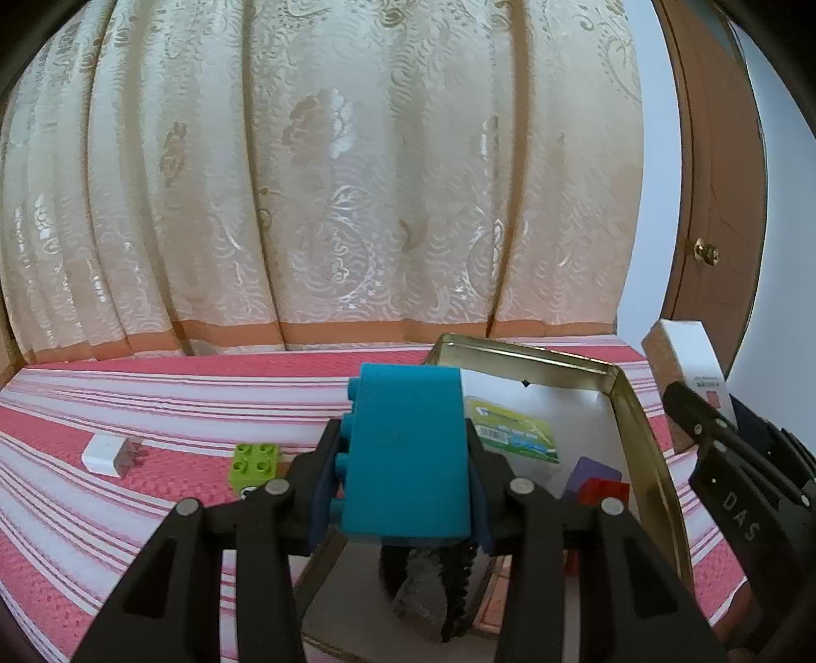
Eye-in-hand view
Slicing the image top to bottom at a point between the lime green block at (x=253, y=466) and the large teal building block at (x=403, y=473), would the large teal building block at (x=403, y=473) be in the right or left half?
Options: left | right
right
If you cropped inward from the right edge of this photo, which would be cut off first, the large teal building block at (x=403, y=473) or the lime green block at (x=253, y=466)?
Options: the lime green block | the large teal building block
the large teal building block
